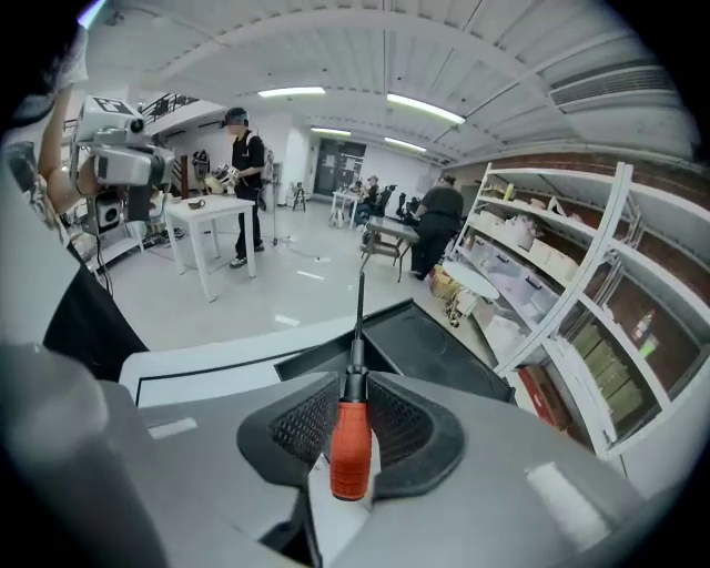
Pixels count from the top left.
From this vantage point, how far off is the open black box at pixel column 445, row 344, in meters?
0.25 meters
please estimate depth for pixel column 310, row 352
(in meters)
0.20 meters
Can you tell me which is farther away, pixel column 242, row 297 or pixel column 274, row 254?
Pixel column 274, row 254
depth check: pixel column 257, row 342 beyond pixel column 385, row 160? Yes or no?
No
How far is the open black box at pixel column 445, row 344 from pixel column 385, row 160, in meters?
6.89 meters
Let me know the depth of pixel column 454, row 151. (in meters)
3.67 meters
